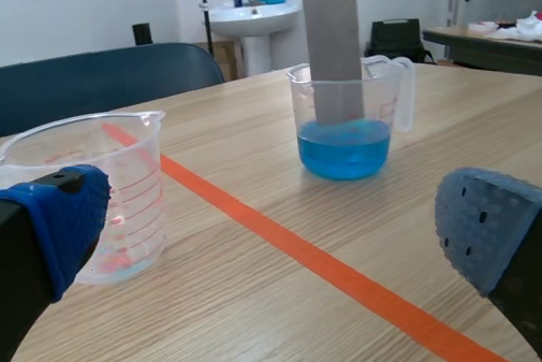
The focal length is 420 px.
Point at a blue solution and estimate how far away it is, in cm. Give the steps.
Pixel: (349, 150)
Edges: (298, 149), (387, 149)
Size in the image = 387 - 298 = 89 px
Physical size ≈ 7.3 cm
Depth = focal length * physical size / size in the image = 420 * 7.3 / 89 = 34.4 cm
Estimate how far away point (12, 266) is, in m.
0.079
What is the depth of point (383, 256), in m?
0.261
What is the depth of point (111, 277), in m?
0.258
